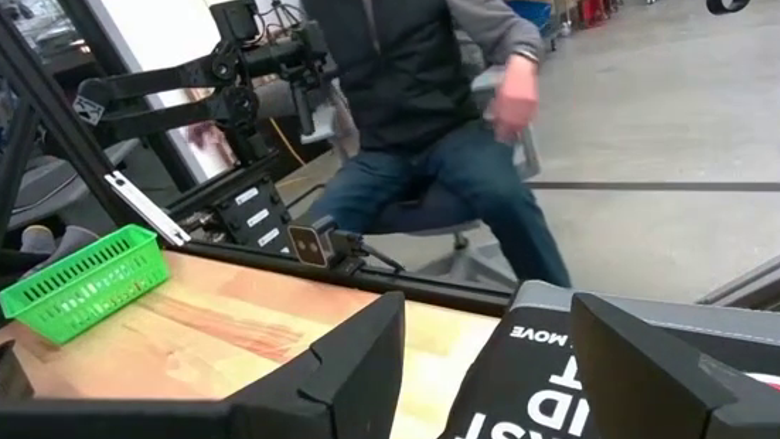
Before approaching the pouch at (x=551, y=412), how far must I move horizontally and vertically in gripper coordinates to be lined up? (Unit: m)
right 0.026 m, down 0.052 m
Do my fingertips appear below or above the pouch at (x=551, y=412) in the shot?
above
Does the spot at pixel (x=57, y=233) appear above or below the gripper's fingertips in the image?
above
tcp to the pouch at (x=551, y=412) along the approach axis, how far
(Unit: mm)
25 mm
